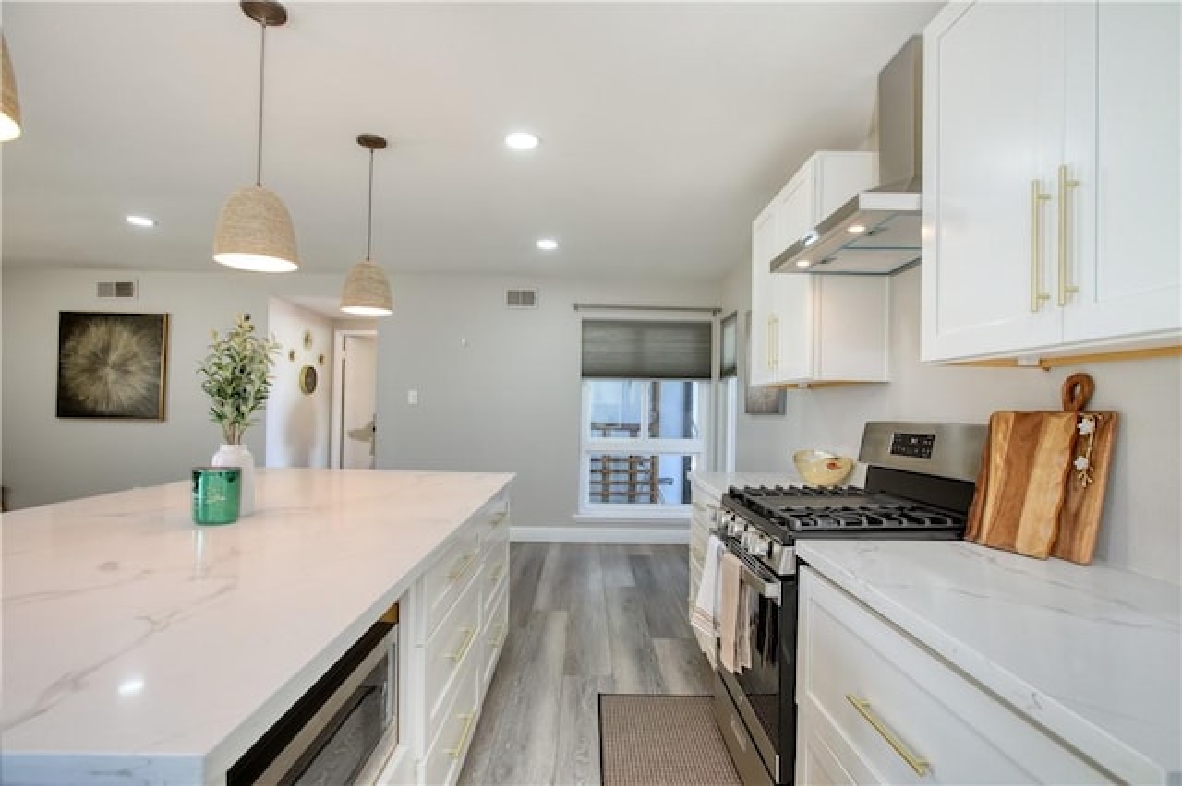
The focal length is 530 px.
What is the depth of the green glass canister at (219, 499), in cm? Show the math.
Endpoints: (215, 466), (215, 525)
Real span ≈ 15.9 cm
Apparent span = 525 - 466 = 59 px
Distance = focal length · real span / apparent span = 530 · 15.9 / 59 = 142.8 cm
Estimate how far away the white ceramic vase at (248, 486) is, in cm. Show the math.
Endpoints: (219, 445), (255, 506)
Real span ≈ 20.9 cm
Apparent span = √((255 - 219)² + (506 - 445)²) = 71 px
Distance = focal length · real span / apparent span = 530 · 20.9 / 71 = 156.0 cm
